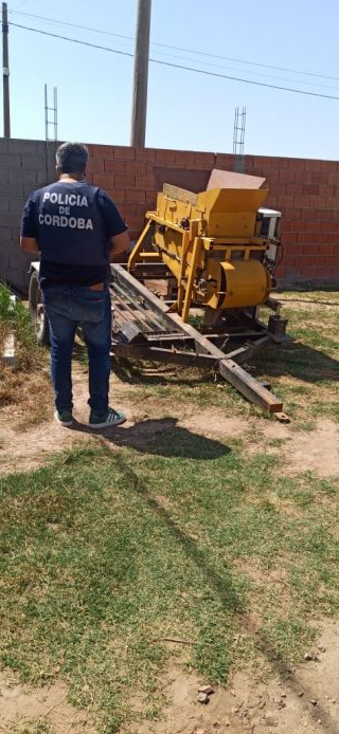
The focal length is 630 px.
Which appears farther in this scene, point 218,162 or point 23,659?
point 218,162

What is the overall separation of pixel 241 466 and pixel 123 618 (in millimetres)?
1646

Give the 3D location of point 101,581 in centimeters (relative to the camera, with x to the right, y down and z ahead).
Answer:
(-31, 98, 289)

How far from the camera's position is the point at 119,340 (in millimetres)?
5561

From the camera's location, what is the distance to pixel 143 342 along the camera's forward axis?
5607 mm

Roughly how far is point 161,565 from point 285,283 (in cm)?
854

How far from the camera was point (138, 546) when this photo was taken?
10.4 feet

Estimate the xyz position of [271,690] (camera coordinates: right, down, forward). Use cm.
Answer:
(39, 124, 241)

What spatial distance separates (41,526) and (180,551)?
0.74 metres

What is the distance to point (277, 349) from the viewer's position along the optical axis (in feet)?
22.5

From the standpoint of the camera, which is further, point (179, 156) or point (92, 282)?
point (179, 156)

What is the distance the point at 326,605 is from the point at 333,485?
3.88ft

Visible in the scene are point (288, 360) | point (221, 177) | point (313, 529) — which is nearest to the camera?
point (313, 529)

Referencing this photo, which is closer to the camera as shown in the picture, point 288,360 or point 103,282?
point 103,282

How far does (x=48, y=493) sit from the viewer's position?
11.7ft

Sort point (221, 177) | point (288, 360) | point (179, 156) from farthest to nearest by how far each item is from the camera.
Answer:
point (179, 156), point (221, 177), point (288, 360)

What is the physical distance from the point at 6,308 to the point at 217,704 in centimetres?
466

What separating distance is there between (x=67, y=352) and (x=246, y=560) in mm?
2045

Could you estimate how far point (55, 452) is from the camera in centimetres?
416

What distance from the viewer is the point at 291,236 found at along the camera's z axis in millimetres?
10961

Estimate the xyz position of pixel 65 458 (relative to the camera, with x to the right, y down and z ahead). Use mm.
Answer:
(-664, 584, 4028)

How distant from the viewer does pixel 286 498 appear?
12.4ft

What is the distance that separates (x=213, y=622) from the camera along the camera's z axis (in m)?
2.71
